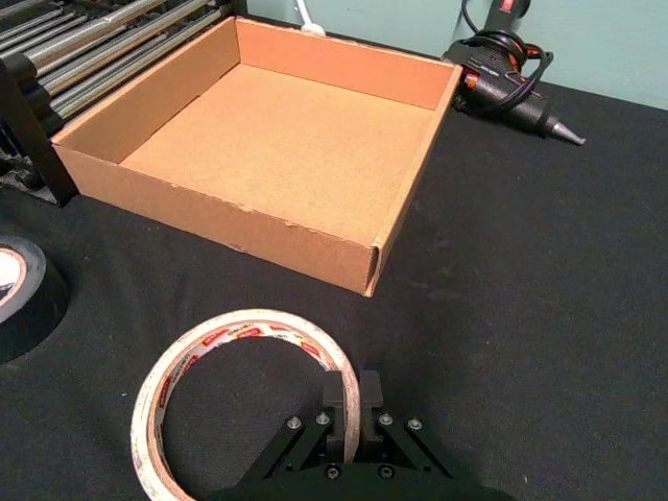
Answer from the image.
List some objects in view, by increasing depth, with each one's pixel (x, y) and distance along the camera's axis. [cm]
1. black tape roll: [31, 309], 18.5 cm
2. metal roller conveyor: [44, 54], 21.9 cm
3. metal roller conveyor: [61, 62], 23.0 cm
4. metal roller conveyor: [66, 77], 23.3 cm
5. metal roller conveyor: [67, 110], 23.9 cm
6. brown cardboard box: [293, 149], 29.2 cm
7. metal roller conveyor: [46, 37], 37.4 cm
8. metal roller conveyor: [57, 21], 39.7 cm
9. white cable: [309, 26], 40.2 cm

